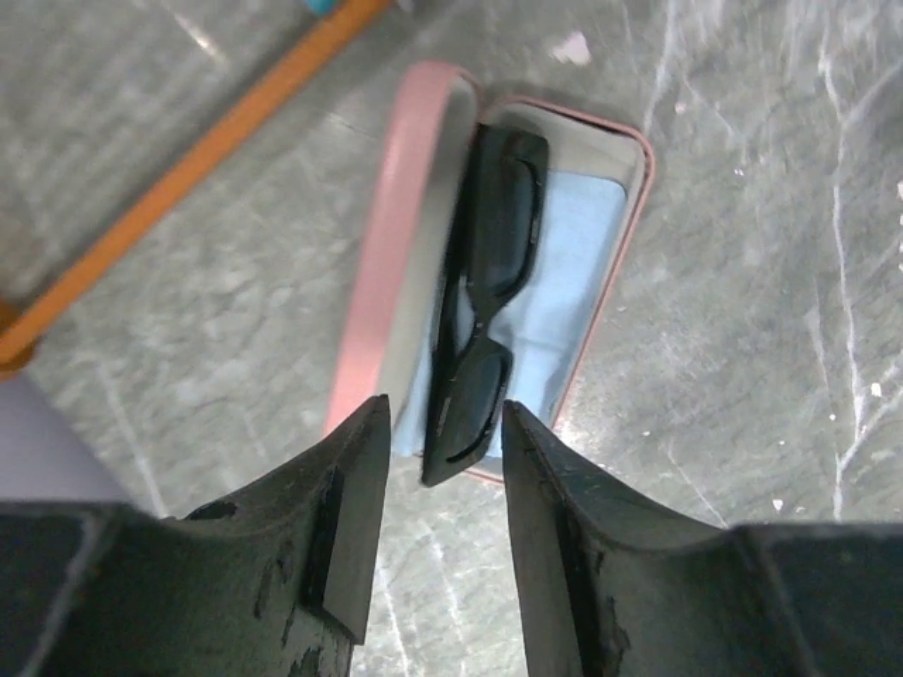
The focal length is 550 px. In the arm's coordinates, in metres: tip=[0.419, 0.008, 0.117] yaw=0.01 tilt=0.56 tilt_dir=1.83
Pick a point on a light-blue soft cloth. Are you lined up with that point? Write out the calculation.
Light-blue soft cloth: at (543, 325)
Spot straight below the gripper: (486, 329)
Gap right in the picture: about 0.022 m
Gap up in the picture: about -0.007 m
Picture right, in the arm's axes = (cos(yaw), sin(yaw)) = (cos(0.01), sin(0.01)) = (1.000, 0.010)
Picture up, in the arm's axes = (-sin(yaw), cos(yaw)) = (-0.010, 1.000)
Move = gap right * picture right + gap up * picture up = 0.022 * (1.000, 0.010) + (-0.007) * (-0.010, 1.000) = (0.022, -0.007) m
New position = tip + move = (0.419, 0.008) + (0.022, -0.007) = (0.441, 0.001) m
Length of the move = sqrt(0.022^2 + (-0.007)^2) = 0.023 m
Lined up (within 0.02 m)? 0.023 >= 0.02, so no
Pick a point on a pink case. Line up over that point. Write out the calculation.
Pink case: at (438, 112)
Spot straight below the gripper: (486, 329)
Gap right in the picture: about -0.006 m
Gap up in the picture: about 0.076 m
Picture right, in the arm's axes = (cos(yaw), sin(yaw)) = (cos(0.01), sin(0.01)) = (1.000, 0.010)
Picture up, in the arm's axes = (-sin(yaw), cos(yaw)) = (-0.010, 1.000)
Move = gap right * picture right + gap up * picture up = -0.006 * (1.000, 0.010) + 0.076 * (-0.010, 1.000) = (-0.007, 0.076) m
New position = tip + move = (0.419, 0.008) + (-0.007, 0.076) = (0.412, 0.084) m
Length of the move = sqrt((-0.007)^2 + 0.076^2) = 0.076 m
Already lined up (within 0.02 m)? 0.076 >= 0.02, so no
